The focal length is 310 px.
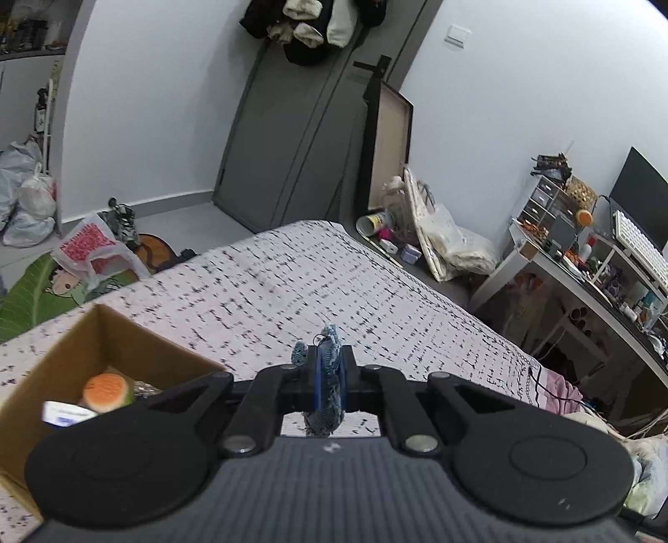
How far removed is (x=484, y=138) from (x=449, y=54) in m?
0.365

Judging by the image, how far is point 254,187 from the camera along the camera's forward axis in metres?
1.513

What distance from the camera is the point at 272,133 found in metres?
1.367

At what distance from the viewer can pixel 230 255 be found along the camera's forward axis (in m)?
0.528

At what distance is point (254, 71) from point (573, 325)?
1778 millimetres

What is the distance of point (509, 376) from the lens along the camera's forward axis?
0.518 metres

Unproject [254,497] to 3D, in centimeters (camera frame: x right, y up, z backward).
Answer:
(-1.4, -3.8, -4.4)

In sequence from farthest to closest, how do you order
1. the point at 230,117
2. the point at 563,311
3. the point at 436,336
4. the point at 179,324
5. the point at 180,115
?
the point at 230,117 > the point at 180,115 > the point at 563,311 > the point at 436,336 > the point at 179,324

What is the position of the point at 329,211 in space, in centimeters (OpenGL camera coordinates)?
(-0.9, 29.9, -135.6)

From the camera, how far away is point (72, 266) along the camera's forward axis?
2.612ft

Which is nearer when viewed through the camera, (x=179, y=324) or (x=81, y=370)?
(x=81, y=370)

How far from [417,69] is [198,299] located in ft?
3.706

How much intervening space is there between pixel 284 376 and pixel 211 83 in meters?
1.513

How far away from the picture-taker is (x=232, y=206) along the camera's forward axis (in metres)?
1.622

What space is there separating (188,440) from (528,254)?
0.740 meters

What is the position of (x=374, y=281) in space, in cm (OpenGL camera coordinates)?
(9.0, -0.6, -64.8)

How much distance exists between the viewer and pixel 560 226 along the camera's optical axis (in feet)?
1.952

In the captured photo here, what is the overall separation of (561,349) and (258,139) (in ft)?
5.495

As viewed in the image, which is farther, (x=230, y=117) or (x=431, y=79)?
(x=230, y=117)

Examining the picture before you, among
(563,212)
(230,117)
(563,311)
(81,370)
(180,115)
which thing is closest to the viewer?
(81,370)

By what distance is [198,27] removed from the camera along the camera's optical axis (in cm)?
88.1

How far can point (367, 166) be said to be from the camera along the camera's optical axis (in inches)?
33.53

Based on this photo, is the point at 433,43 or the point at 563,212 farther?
the point at 433,43
